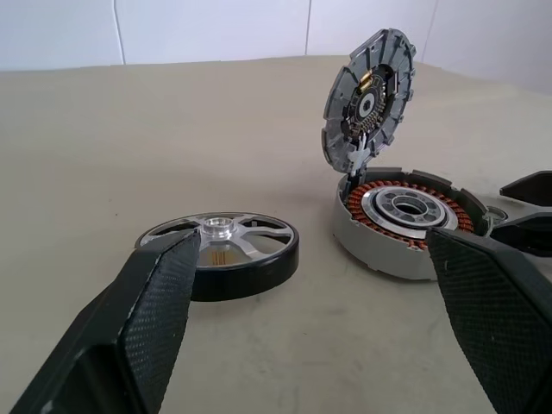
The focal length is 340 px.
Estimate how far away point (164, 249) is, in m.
0.078
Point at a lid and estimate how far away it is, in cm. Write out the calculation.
Location: (371, 92)
Edges: (338, 171), (398, 30)
Apparent size = √((398 - 338)² + (171 - 30)²) = 153 px
Actual size ≈ 8.4 cm
Depth = focal length × actual size / apparent size = 340 × 8.4 / 153 = 18.7 cm
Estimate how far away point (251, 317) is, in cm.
15.8
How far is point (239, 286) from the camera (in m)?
0.135
